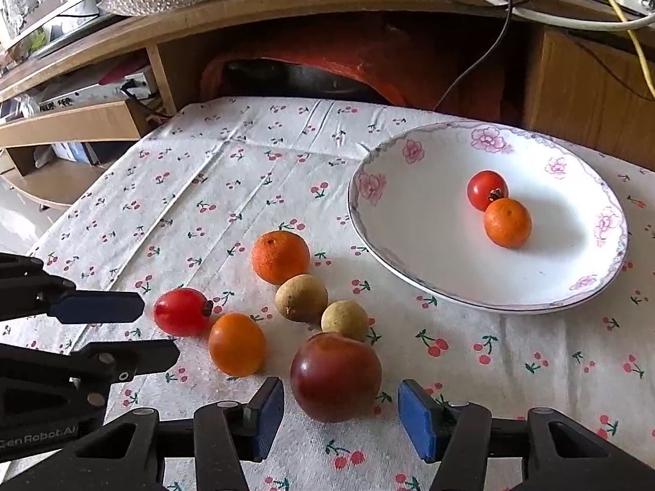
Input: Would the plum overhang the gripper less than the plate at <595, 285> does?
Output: yes
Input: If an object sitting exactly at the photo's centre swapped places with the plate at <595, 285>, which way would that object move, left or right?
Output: right
